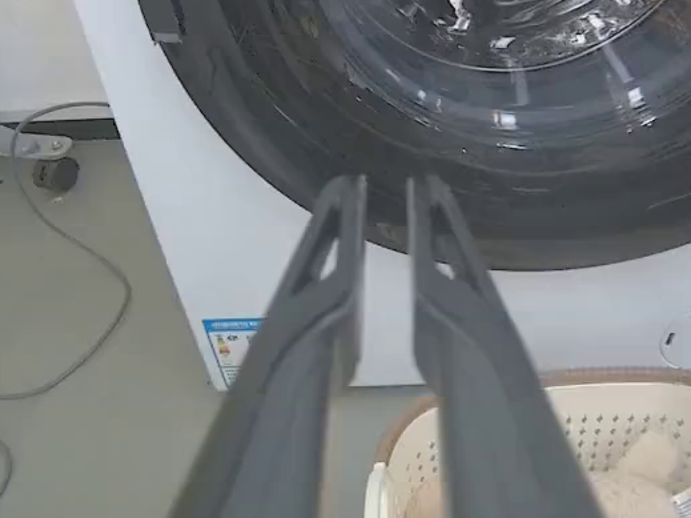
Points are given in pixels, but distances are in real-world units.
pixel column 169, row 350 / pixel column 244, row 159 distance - 0.41 meters
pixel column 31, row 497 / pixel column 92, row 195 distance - 0.49 meters
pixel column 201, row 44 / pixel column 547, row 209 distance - 0.26 meters
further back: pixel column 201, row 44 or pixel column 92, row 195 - pixel column 92, row 195
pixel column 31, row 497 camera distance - 0.69 meters
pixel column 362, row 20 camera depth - 0.43 meters
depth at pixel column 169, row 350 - 0.80 meters
